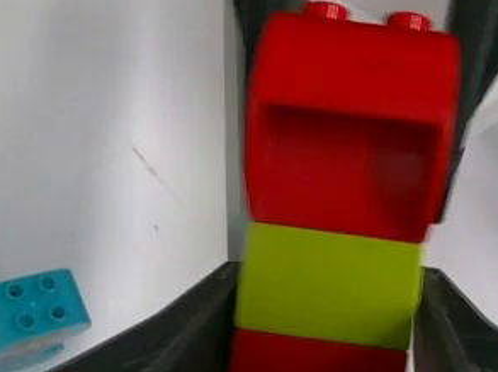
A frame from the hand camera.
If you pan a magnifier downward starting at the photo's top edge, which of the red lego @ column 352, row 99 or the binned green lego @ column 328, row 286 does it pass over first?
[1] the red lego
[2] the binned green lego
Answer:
1
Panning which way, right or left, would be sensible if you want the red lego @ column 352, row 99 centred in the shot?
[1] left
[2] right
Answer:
2
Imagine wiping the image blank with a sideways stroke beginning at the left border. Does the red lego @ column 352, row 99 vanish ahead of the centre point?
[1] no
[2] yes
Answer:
1
